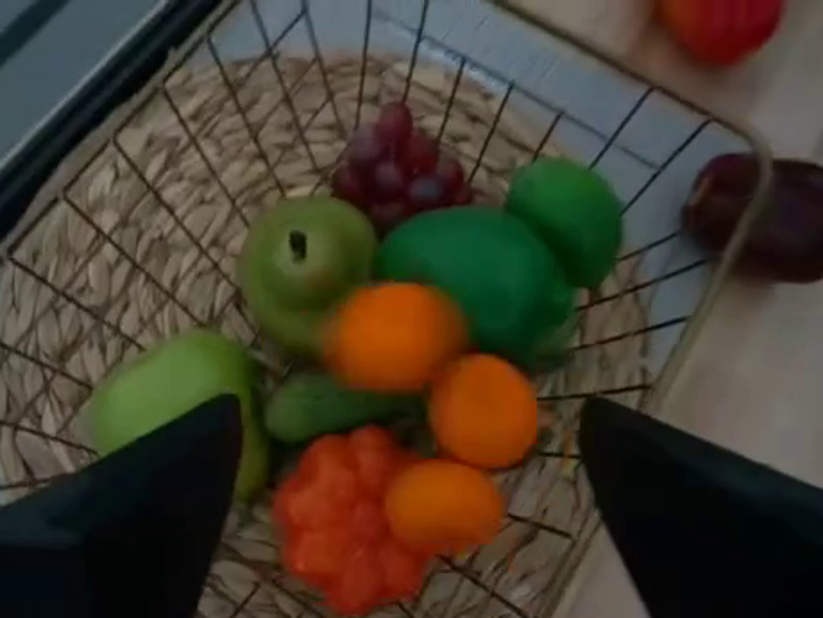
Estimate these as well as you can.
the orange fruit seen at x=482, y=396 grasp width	4.1 cm.
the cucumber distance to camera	26.3 cm.
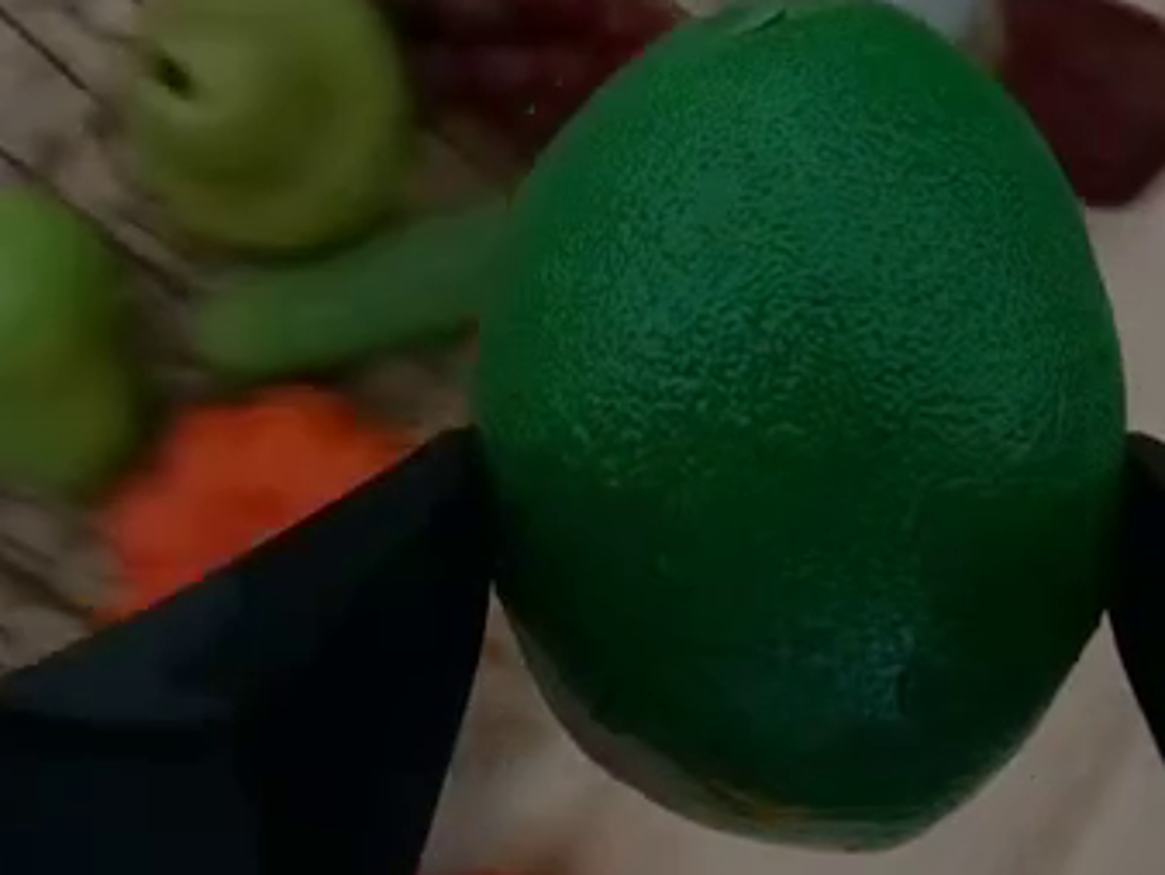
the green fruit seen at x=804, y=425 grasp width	5.6 cm.
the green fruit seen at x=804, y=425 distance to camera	8.7 cm.
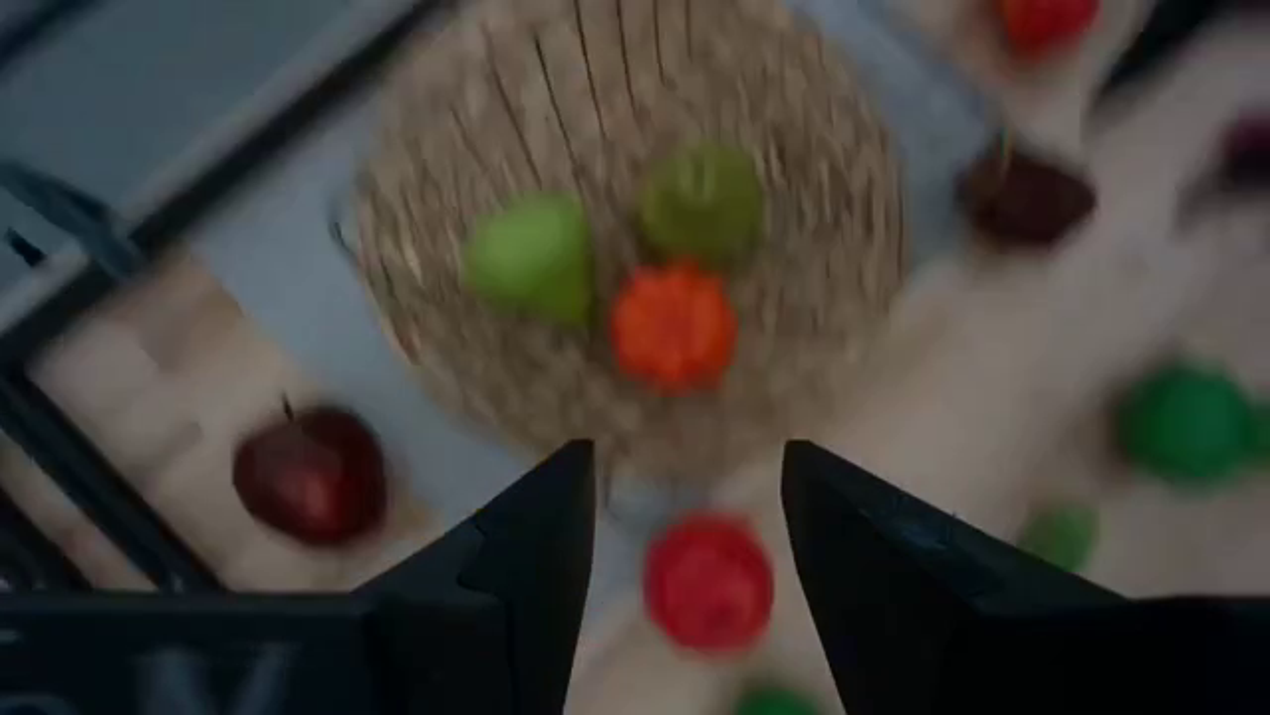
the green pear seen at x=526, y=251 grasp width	7.2 cm.
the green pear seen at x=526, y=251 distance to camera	35.7 cm.
